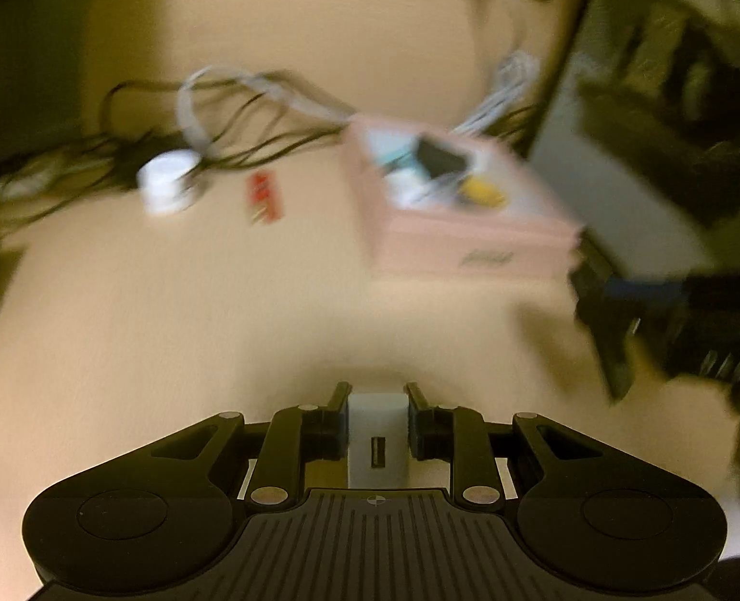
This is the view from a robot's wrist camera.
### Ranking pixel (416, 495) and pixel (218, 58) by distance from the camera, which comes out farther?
Pixel (218, 58)

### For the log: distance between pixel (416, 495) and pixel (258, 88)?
44.6 cm

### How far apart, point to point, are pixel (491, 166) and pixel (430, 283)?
23.6 cm

